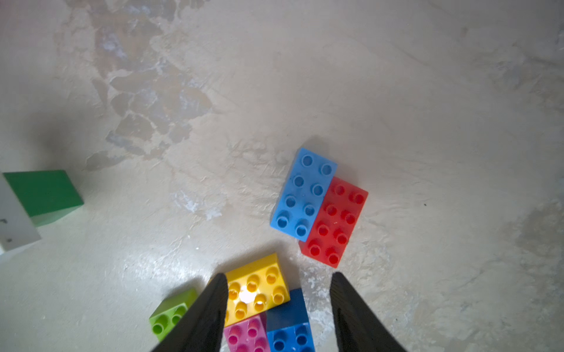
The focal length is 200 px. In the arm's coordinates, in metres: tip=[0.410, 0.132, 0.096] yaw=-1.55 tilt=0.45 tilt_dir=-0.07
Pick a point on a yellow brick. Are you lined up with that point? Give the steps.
Yellow brick: at (257, 285)
Spot straight below the gripper: (275, 233)
Error right in the image ≈ -0.015 m
Error up in the image ≈ -0.032 m
Image right, in the arm's axes = (cos(yaw), sin(yaw)) = (cos(-1.55), sin(-1.55)) = (0.021, -1.000)
Image up, in the arm's axes = (-sin(yaw), cos(yaw)) = (1.000, 0.021)
Move = error right × image right + error up × image up = -0.015 × (0.021, -1.000) + (-0.032) × (1.000, 0.021) = (-0.032, 0.014) m
Target = tip + move = (0.410, 0.132) + (-0.032, 0.014) = (0.378, 0.146) m
Distance to move = √((-0.032)² + 0.014²) = 0.035 m
Lined up (within 0.02 m)? 0.035 ≥ 0.02, so no
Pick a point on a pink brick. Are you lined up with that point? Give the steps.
Pink brick: at (245, 334)
Spot straight below the gripper: (275, 233)
Error right in the image ≈ -0.024 m
Error up in the image ≈ -0.072 m
Image right, in the arm's axes = (cos(yaw), sin(yaw)) = (cos(-1.55), sin(-1.55)) = (0.021, -1.000)
Image up, in the arm's axes = (-sin(yaw), cos(yaw)) = (1.000, 0.021)
Move = error right × image right + error up × image up = -0.024 × (0.021, -1.000) + (-0.072) × (1.000, 0.021) = (-0.073, 0.022) m
Target = tip + move = (0.410, 0.132) + (-0.073, 0.022) = (0.337, 0.154) m
Distance to move = √((-0.073)² + 0.022²) = 0.076 m
Lined up (within 0.02 m)? 0.076 ≥ 0.02, so no
